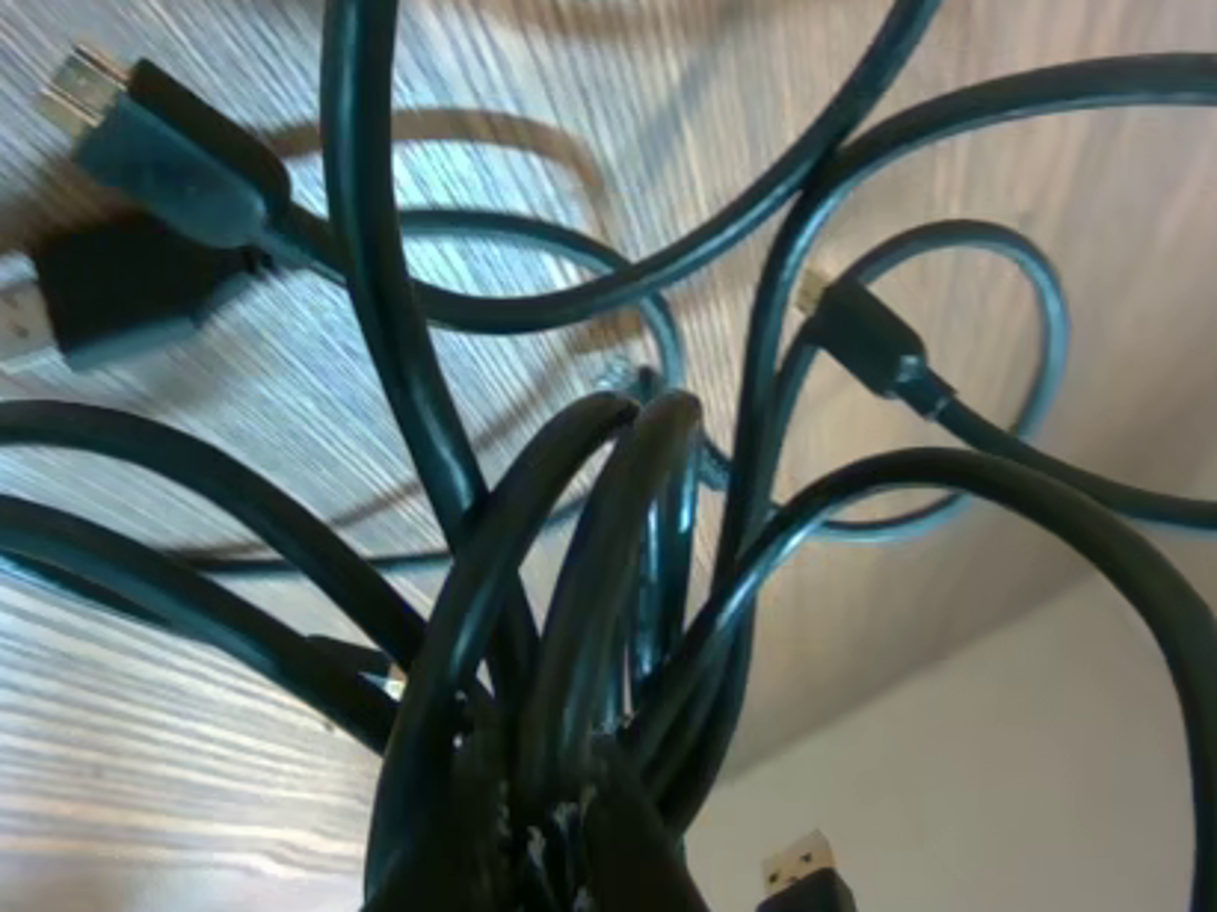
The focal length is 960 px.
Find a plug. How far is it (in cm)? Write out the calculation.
Location: (125, 285)
Opposite edges: (103, 222), (145, 348)
Size in pixels = √((145 - 103)² + (348 - 222)²) = 133 px
Physical size ≈ 2.1 cm
Distance from the camera = focal length · physical size / size in pixels = 960 · 2.1 / 133 = 15.2 cm
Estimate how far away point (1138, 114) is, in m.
0.271
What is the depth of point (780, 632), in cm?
55.8
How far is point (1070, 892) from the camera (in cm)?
82.3
